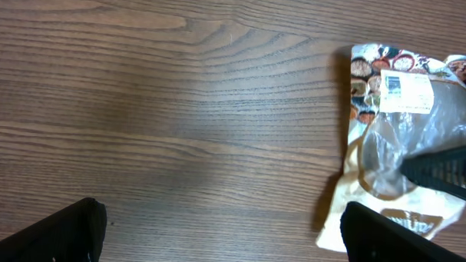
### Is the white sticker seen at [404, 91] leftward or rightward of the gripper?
Right

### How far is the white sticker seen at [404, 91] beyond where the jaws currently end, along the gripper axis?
173 mm

